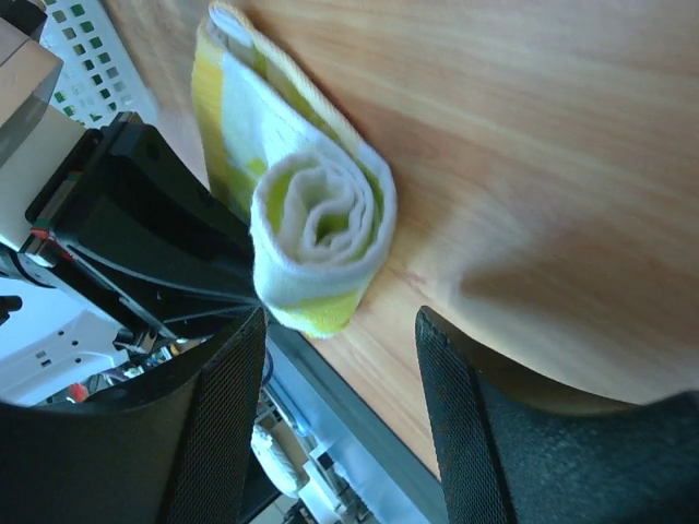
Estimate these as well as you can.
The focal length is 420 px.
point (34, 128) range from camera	0.160 m.
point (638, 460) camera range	0.043 m.
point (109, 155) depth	0.175 m.
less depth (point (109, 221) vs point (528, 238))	Point (528, 238).
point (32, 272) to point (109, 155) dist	0.067 m.
